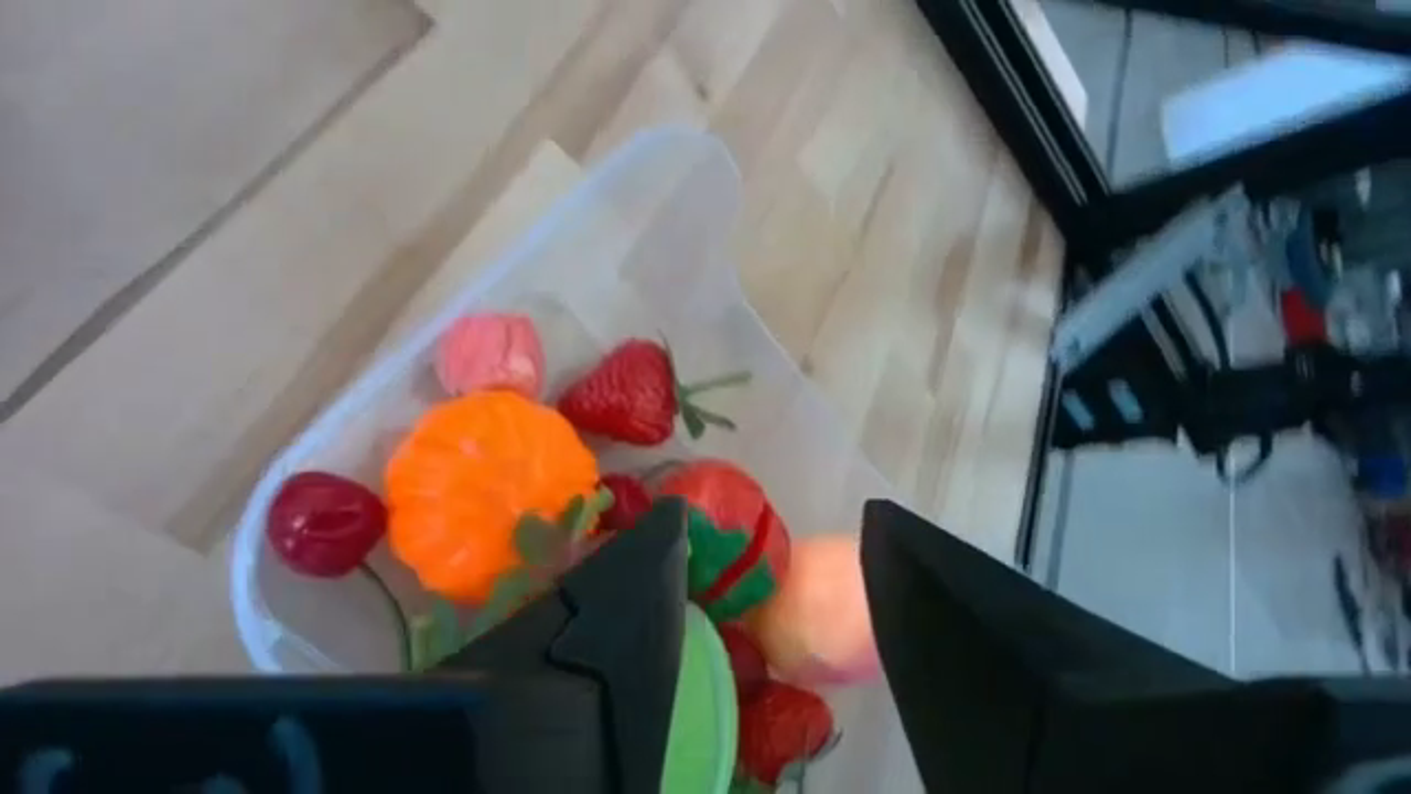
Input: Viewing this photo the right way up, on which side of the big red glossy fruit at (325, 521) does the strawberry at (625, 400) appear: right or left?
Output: Right.
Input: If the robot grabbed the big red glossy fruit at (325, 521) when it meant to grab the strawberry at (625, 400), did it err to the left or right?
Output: Left.
